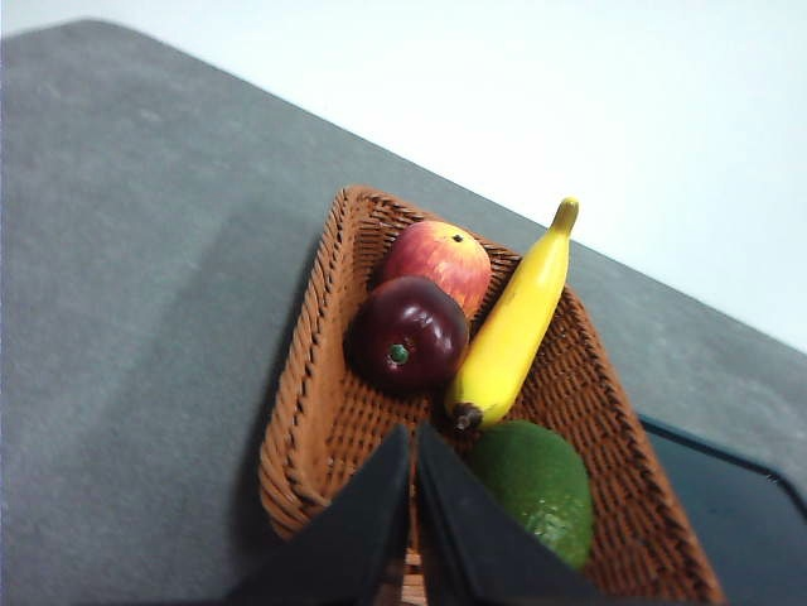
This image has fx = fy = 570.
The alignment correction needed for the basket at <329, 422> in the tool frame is 41 mm to the left and 78 mm down.
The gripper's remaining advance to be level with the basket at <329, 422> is 132 mm.
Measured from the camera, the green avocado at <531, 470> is 242 mm away.
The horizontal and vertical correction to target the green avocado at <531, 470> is 49 mm to the right and 80 mm down.
